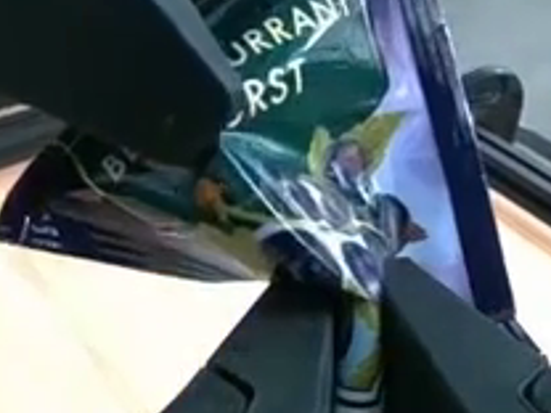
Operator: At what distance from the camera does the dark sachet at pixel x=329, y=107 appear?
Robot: About 9.7 centimetres.
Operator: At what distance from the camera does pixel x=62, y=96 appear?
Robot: About 8.9 centimetres.
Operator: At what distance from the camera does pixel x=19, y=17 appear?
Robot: About 8.4 centimetres.
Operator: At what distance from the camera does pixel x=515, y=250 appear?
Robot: About 45.7 centimetres.
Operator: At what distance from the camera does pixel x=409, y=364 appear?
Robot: About 8.2 centimetres.
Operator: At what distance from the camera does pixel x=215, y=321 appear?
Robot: About 39.9 centimetres.
